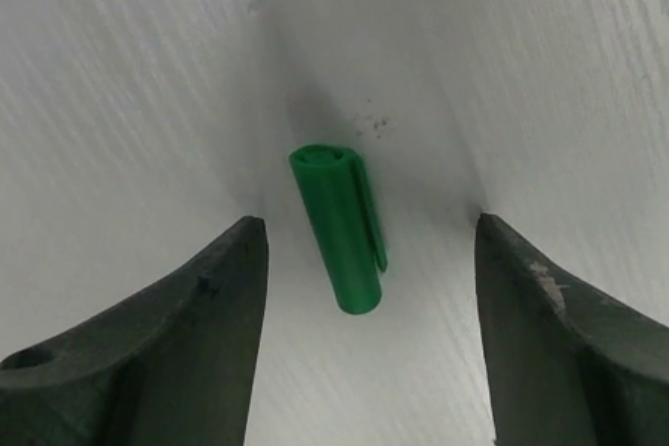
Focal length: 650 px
Width across the green marker cap, please. approx. 1.4cm
